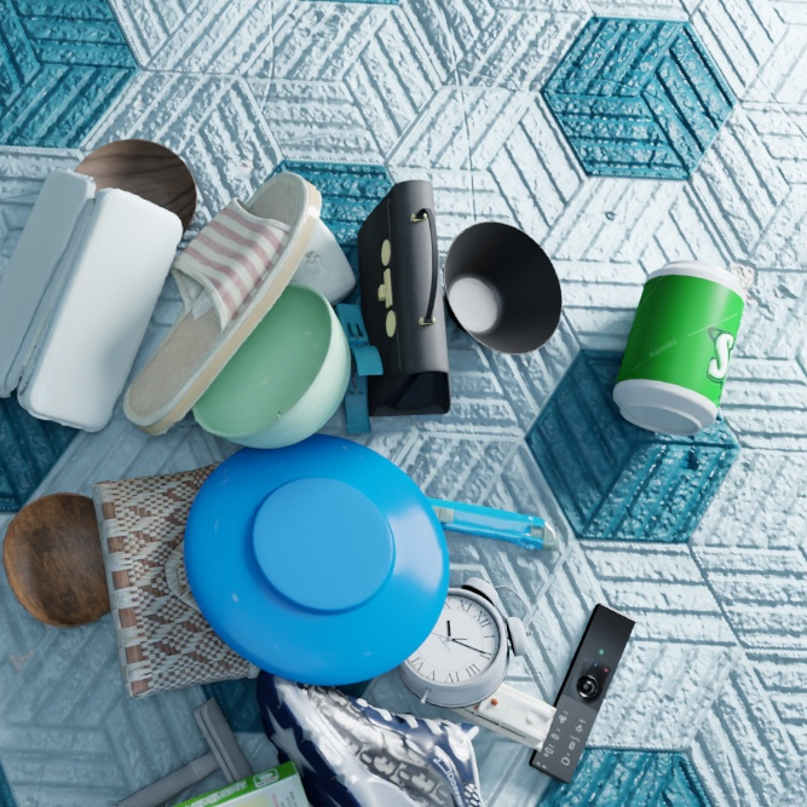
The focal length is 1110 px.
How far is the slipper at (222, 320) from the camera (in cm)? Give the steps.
Edges: (307, 182), (123, 413)
True size parallel to the image plane ≈ 25.7 cm
Size in pixels = sqrt((307 - 123)^2 + (413 - 182)^2) = 295 px
Distance from the camera = focal length * true size / size in pixels = 1110 * 25.7 / 295 = 96.7 cm
